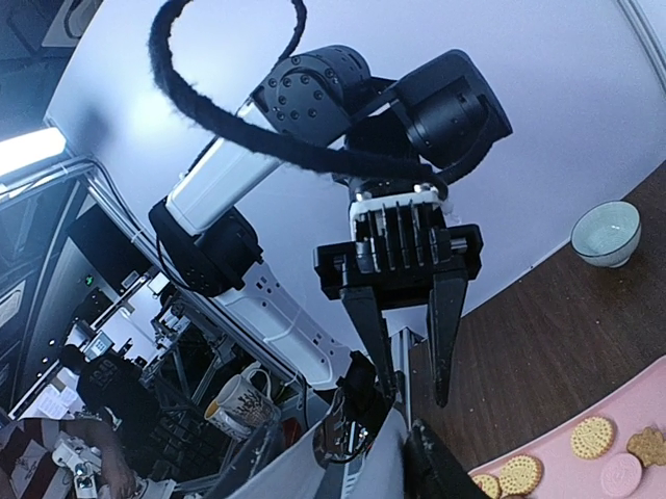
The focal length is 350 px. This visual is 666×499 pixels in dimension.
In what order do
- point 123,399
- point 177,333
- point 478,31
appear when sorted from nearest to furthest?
point 478,31, point 123,399, point 177,333

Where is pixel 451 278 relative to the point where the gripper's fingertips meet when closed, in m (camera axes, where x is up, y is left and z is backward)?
(0.038, -0.060, -0.093)

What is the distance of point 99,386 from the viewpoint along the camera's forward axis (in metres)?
2.077

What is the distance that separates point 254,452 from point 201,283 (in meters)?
0.336

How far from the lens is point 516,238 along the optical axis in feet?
1.943

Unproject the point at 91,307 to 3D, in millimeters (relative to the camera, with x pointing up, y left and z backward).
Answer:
(-783, 3203, -3767)

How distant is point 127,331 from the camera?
10.727 ft

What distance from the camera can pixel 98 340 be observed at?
9.940 ft

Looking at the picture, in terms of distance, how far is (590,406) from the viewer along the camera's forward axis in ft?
0.964

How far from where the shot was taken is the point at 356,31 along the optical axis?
19.14 inches

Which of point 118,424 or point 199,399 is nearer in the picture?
point 118,424

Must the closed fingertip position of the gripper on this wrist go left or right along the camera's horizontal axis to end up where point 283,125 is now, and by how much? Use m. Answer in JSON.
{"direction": "left", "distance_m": 0.040}

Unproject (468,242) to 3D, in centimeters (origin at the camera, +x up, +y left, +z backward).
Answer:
(0.3, -8.0, -20.6)

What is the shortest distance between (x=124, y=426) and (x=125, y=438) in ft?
0.298

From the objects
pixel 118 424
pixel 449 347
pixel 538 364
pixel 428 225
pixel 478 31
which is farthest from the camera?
pixel 118 424

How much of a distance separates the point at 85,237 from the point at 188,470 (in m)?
2.560

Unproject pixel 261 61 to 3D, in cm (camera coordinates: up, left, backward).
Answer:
(30.4, 12.5, -51.7)

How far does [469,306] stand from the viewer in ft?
2.196

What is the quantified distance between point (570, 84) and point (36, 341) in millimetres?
5757

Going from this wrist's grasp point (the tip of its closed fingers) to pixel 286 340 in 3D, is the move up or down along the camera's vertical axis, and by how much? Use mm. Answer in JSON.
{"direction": "down", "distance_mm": 64}

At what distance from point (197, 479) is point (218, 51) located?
3.279ft

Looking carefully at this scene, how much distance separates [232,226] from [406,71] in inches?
14.05

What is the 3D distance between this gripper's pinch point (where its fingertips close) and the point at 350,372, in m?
0.394

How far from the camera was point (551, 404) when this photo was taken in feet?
1.114

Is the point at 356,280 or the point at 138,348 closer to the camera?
the point at 356,280

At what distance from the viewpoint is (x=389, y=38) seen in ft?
1.588

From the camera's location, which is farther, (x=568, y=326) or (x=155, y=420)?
(x=155, y=420)
